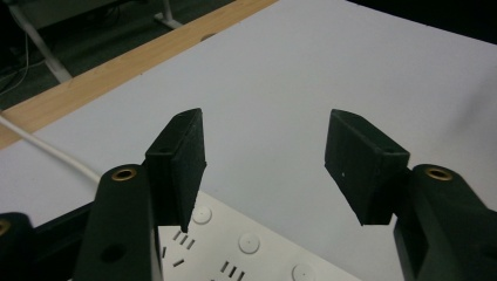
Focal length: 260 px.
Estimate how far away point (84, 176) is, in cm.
25.5
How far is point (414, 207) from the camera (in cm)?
7.0
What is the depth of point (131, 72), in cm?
38.0
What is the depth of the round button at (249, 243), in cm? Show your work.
Actual span: about 1.4 cm
Endpoints: (239, 243), (259, 243)
Apparent span = 259 - 239 = 20 px
Depth = focal length * actual span / apparent span = 260 * 1.4 / 20 = 18.2 cm
